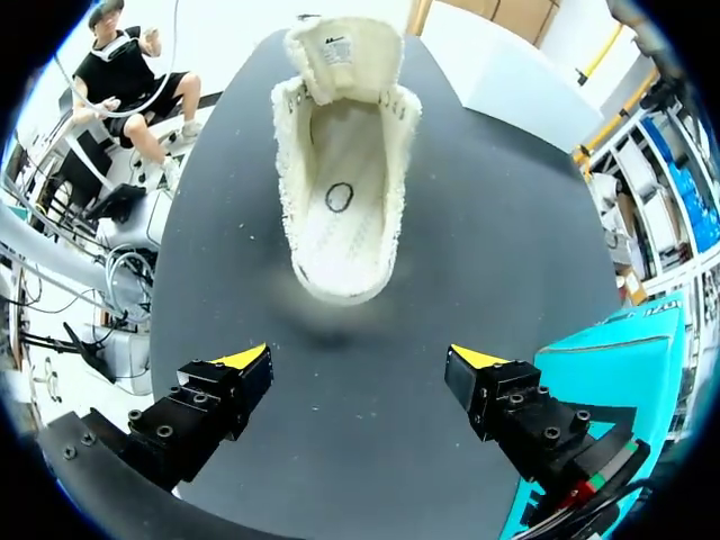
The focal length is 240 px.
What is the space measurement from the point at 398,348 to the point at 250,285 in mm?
127

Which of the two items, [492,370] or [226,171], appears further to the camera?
[226,171]

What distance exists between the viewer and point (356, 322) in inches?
6.97

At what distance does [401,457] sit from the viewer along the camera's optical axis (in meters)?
0.147

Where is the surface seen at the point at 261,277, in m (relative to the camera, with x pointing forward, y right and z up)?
(0.178, -0.079, -0.009)

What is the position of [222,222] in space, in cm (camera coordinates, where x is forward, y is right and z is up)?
(18.8, -12.6, 4.0)

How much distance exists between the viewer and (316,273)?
0.137 metres

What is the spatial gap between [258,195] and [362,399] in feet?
0.648

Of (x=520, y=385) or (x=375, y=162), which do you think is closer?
(x=520, y=385)

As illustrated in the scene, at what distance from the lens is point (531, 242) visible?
0.733 ft

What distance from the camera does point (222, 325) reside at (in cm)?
16.3

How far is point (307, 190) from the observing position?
178 mm

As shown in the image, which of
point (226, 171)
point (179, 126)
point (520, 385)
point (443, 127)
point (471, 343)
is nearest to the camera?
point (520, 385)

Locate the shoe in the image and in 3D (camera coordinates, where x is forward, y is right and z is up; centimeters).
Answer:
(339,192), at (19.6, -1.8, 6.3)

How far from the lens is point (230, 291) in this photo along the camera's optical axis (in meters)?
0.172

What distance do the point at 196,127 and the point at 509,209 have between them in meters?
1.683

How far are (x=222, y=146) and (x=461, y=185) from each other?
0.275 m

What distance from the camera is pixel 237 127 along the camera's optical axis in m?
0.225
